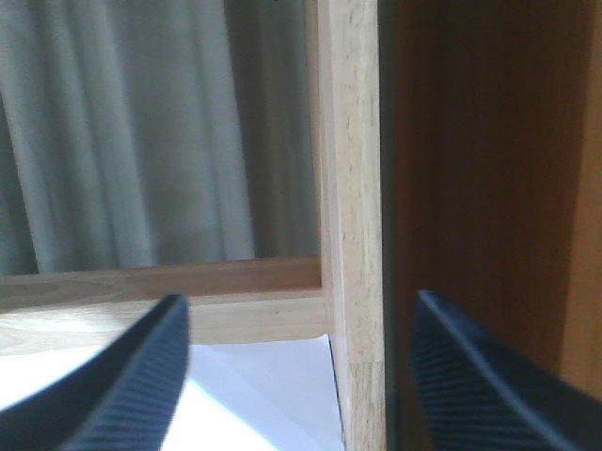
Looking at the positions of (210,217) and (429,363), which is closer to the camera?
(429,363)

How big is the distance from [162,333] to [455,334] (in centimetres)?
5.9

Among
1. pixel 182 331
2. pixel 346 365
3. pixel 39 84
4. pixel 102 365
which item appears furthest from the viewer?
pixel 39 84

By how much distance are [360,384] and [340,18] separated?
12.6 centimetres

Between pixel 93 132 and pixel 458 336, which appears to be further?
pixel 93 132

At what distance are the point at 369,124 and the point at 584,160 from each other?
18.2 centimetres

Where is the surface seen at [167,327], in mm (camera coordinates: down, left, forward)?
(25, 28, 99)

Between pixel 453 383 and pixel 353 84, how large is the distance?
8.7 cm

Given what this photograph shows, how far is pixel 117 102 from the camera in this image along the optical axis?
547mm

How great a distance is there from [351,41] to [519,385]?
0.100 metres

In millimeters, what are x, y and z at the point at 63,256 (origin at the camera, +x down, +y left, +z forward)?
(56, 291, 584)

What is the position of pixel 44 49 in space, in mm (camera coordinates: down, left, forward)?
(-180, 283, 528)

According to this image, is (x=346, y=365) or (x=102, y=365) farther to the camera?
(x=346, y=365)

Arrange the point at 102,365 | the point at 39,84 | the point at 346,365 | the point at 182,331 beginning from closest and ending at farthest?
1. the point at 102,365
2. the point at 182,331
3. the point at 346,365
4. the point at 39,84

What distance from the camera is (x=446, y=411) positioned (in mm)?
95

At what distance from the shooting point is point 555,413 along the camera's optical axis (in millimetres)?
67

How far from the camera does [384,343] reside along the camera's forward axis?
0.171m

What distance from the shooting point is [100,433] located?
0.229 feet

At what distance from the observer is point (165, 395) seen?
98 mm

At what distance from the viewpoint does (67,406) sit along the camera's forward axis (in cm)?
7.1

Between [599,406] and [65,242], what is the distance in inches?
23.98

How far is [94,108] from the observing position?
549 mm

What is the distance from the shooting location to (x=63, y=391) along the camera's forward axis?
0.247ft
